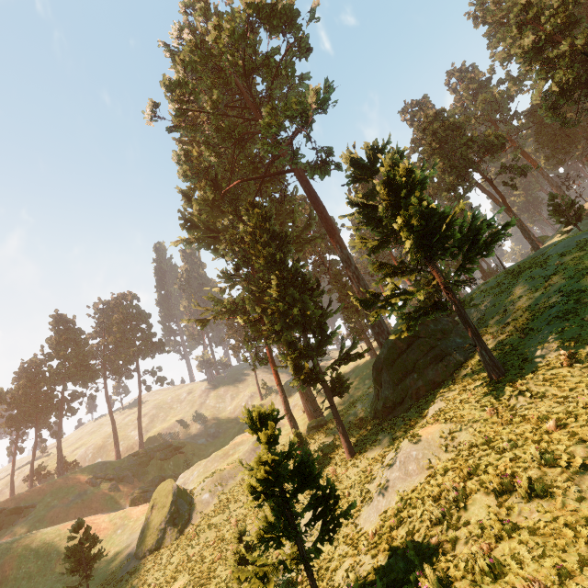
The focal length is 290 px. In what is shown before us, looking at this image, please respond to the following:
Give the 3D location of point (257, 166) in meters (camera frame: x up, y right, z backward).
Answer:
(17.41, -4.96, -40.22)

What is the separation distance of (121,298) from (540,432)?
251 feet

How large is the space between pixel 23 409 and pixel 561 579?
7530cm

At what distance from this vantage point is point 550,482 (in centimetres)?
752

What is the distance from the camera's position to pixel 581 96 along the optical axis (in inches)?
970

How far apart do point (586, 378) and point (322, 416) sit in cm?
2840

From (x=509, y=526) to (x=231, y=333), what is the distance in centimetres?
6408

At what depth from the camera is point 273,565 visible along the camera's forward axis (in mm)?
8062

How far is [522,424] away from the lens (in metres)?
10.5

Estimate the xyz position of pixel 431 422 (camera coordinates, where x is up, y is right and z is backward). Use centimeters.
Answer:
(-650, 697, -1491)

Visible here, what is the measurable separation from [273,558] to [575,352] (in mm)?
18618

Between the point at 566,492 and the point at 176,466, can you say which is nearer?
the point at 566,492

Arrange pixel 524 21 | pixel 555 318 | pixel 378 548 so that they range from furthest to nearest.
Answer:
pixel 524 21
pixel 555 318
pixel 378 548

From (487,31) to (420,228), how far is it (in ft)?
209

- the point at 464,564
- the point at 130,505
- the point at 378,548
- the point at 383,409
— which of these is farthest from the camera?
the point at 130,505

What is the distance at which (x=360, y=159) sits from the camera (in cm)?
2009

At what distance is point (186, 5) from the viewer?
1618 inches

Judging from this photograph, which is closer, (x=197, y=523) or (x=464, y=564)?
(x=464, y=564)

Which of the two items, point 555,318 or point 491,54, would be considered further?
point 491,54

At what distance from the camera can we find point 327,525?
8.03m

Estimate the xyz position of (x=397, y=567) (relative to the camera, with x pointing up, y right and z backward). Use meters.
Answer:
(-7.97, 3.02, -8.58)

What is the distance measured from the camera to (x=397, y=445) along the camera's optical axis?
15758 mm

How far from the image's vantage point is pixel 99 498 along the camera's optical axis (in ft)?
143
